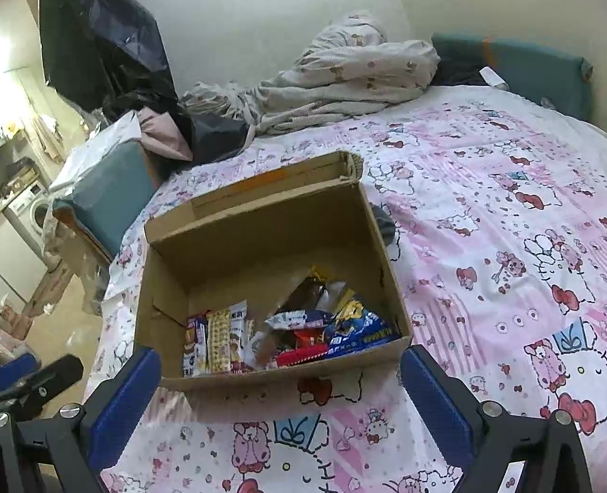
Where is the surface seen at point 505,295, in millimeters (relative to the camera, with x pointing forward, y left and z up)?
(287, -244, -53)

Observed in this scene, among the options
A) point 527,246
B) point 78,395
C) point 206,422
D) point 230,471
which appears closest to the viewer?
point 230,471

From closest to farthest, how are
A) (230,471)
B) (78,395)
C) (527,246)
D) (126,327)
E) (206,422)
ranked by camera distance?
(230,471)
(206,422)
(527,246)
(126,327)
(78,395)

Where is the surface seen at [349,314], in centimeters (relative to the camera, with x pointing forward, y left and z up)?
(28.3, -4.6, -6.6)

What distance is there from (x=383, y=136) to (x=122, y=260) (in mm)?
717

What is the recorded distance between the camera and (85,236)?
544mm

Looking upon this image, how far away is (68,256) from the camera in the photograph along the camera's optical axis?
799 mm

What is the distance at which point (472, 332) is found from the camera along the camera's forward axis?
0.273 metres

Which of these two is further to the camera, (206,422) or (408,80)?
(408,80)

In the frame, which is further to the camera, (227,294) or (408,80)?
(408,80)

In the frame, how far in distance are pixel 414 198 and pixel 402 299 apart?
292 millimetres

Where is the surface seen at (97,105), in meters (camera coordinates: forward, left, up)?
(0.990, 0.928, 0.678)

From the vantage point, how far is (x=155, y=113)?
96.7 centimetres

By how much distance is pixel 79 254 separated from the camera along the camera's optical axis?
774 mm

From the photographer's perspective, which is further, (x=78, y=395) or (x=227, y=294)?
(x=78, y=395)

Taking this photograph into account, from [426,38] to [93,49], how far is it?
5.546 ft

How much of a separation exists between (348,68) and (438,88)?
42.1cm

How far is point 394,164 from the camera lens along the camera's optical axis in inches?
23.01

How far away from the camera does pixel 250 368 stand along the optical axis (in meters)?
0.317

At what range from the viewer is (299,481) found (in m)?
0.213

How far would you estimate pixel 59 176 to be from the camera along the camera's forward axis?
31.68 inches

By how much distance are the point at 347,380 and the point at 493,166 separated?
497 mm

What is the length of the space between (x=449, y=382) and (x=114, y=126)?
1.249 meters
